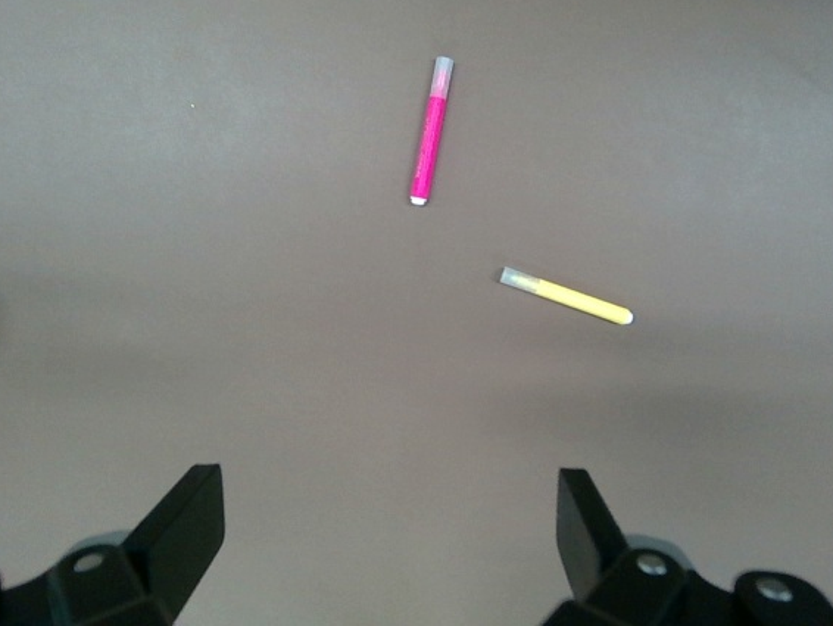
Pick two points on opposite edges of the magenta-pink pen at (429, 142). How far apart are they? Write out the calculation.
Physical size ≈ 13.5 cm
Edges: (417, 205), (446, 58)
Size in pixels = √((446 − 417)² + (205 − 58)²) = 150 px
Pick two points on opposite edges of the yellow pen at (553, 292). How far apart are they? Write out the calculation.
Physical size ≈ 13.3 cm
Edges: (502, 274), (631, 320)
Size in pixels = √((631 − 502)² + (320 − 274)²) = 137 px
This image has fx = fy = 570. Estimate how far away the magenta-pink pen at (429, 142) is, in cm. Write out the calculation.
Distance = focal length × physical size ÷ size in pixels = 570 × 13.5 ÷ 150 = 51.3 cm
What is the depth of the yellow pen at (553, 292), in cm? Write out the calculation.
Distance = focal length × physical size ÷ size in pixels = 570 × 13.3 ÷ 137 = 55.3 cm
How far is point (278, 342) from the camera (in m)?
0.55
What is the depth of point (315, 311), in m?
0.55
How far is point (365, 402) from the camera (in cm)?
56.4
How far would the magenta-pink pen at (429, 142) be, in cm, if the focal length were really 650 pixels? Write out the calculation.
Distance = focal length × physical size ÷ size in pixels = 650 × 13.5 ÷ 150 = 58.5 cm
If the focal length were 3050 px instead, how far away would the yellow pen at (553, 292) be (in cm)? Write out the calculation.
Distance = focal length × physical size ÷ size in pixels = 3050 × 13.3 ÷ 137 = 296.1 cm
